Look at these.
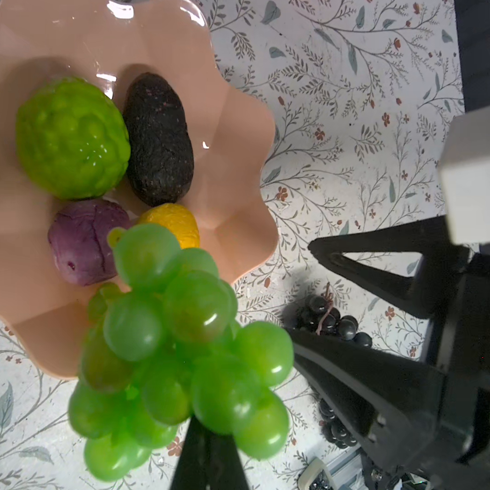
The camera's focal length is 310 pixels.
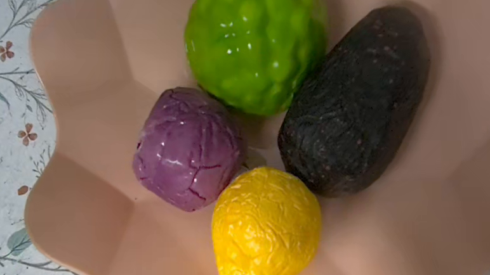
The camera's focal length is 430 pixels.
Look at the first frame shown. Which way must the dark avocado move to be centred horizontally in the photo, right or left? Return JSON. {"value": "right"}
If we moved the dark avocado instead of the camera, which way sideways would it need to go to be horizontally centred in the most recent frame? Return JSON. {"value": "left"}
